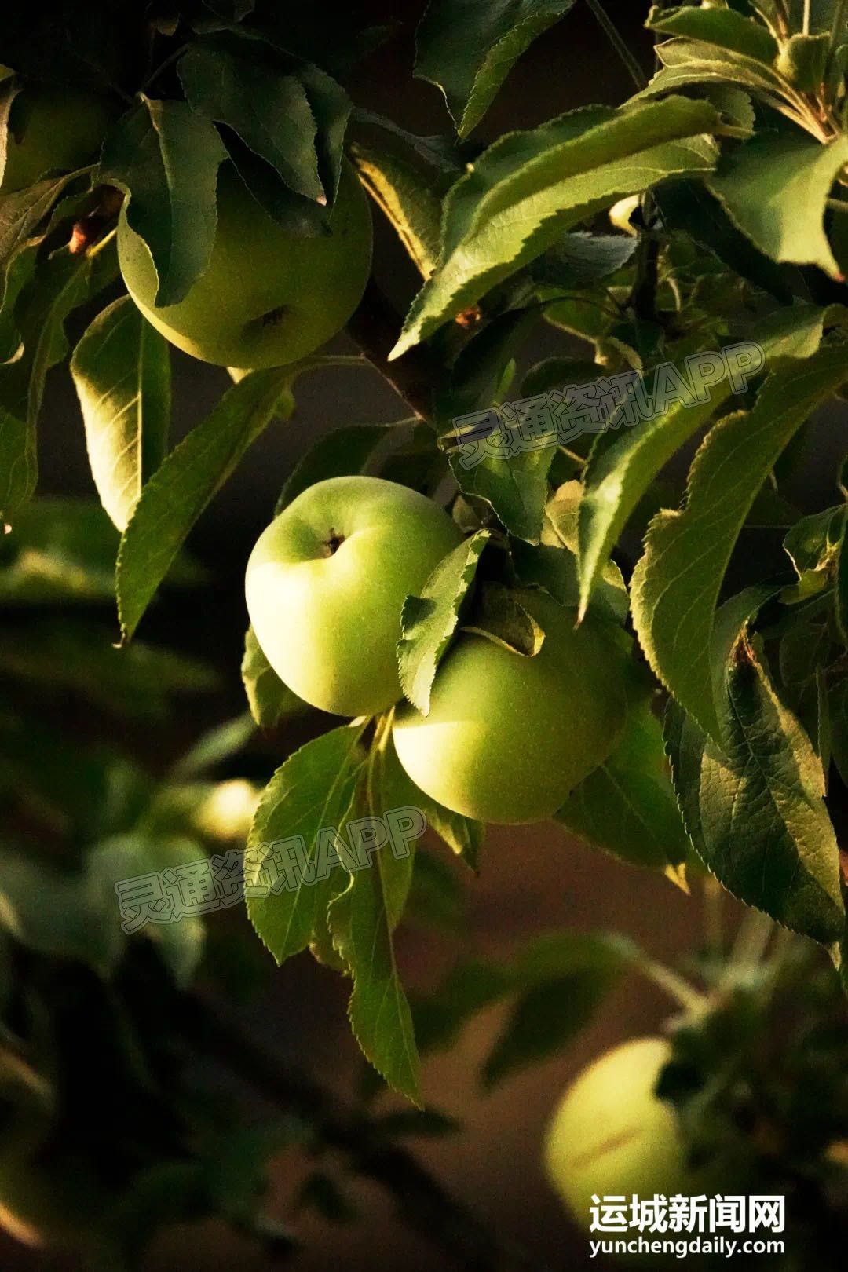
| the apple on branch at (261, 281) breadth (inches) | 2.6 |
| est. length of the apple tree leaf at (374, 937) (inches) | 4.1 |
| range the apple tree leaf at (374, 937) to the apple on branch at (261, 281) (inches) | 7.6 |
